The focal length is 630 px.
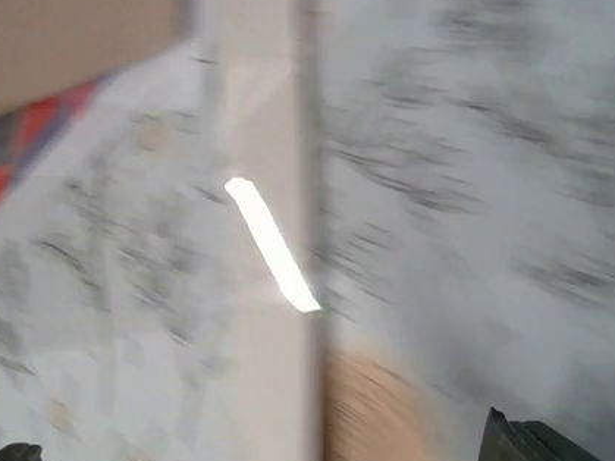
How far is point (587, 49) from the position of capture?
104 millimetres

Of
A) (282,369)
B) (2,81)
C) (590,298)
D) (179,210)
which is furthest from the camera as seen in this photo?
(2,81)

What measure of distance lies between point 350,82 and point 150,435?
99mm

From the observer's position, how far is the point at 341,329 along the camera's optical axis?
0.414 ft

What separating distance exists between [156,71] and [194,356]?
0.247 feet

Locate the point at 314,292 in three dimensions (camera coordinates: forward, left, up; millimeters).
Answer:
(131, -1, -13)

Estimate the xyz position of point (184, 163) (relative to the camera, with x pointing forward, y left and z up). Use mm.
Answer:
(157, 31, 17)

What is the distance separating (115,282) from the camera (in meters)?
0.170

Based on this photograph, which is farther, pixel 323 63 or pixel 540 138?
pixel 323 63

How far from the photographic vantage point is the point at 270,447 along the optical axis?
134mm

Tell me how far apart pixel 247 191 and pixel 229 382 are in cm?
4.4

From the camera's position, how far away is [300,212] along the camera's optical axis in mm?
134

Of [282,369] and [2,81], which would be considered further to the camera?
[2,81]

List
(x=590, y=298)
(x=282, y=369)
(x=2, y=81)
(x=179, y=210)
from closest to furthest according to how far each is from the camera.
1. (x=590, y=298)
2. (x=282, y=369)
3. (x=179, y=210)
4. (x=2, y=81)

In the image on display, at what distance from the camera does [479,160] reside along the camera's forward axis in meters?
0.113

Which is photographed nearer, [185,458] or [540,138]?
[540,138]

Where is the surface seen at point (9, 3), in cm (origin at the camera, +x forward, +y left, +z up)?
(21.1, 10.3, 7.8)

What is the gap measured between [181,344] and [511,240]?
8.3 cm

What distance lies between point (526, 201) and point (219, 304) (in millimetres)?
72

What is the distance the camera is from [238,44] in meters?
0.149

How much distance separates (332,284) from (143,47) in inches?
3.46

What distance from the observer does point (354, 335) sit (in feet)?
0.408

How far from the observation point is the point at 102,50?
179mm
